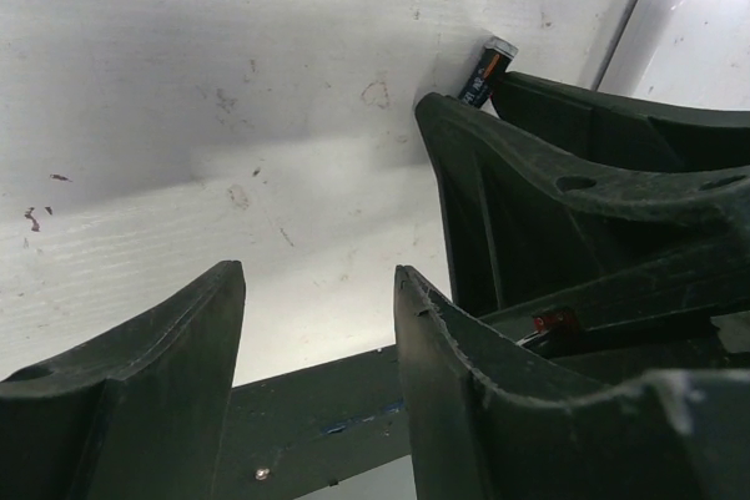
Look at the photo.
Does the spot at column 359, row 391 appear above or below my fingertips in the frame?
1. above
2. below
2.
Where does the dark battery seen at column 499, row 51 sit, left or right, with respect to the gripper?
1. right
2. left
1.
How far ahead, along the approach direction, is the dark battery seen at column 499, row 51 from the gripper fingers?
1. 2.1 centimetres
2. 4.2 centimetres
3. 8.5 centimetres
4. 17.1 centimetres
3.
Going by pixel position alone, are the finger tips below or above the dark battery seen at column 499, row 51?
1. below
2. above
1.
